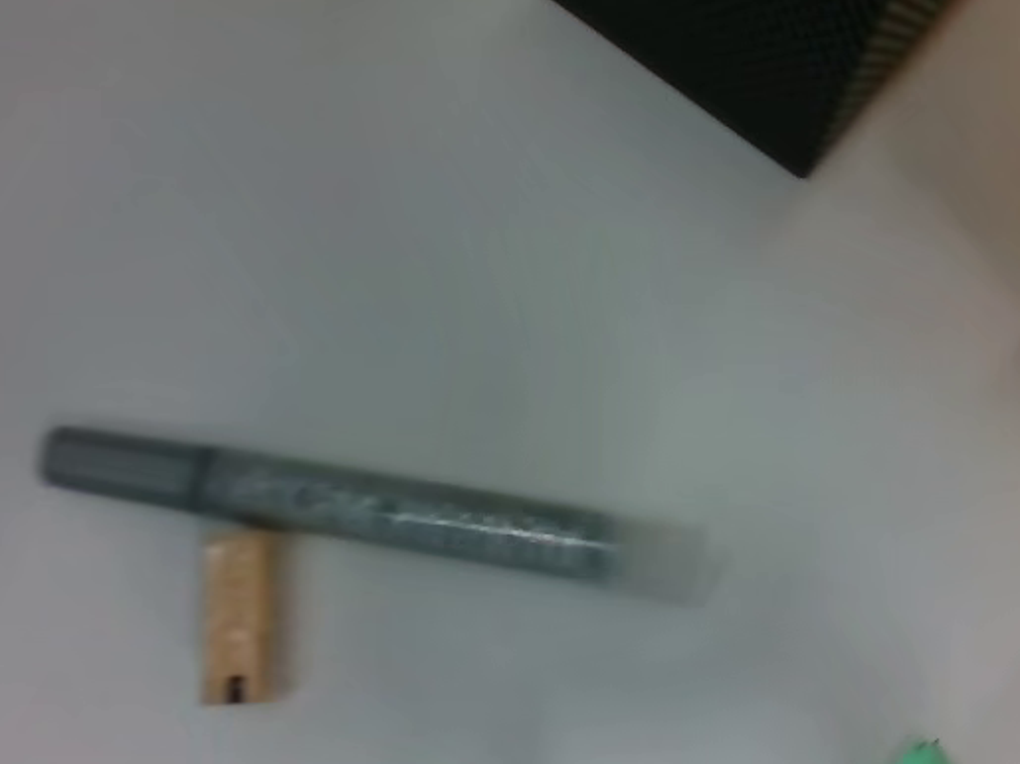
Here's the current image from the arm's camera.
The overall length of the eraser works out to 3 centimetres.
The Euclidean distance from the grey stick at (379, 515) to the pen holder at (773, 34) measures 11 centimetres.
